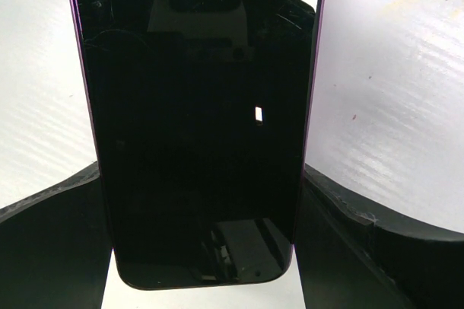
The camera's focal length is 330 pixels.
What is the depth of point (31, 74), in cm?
15.4
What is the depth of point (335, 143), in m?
0.147
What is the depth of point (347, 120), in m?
0.142
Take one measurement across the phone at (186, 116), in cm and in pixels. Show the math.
True size ≈ 6.6 cm
Opposite edges: (91, 116), (307, 116)
Apparent size = 307 − 91 = 216 px
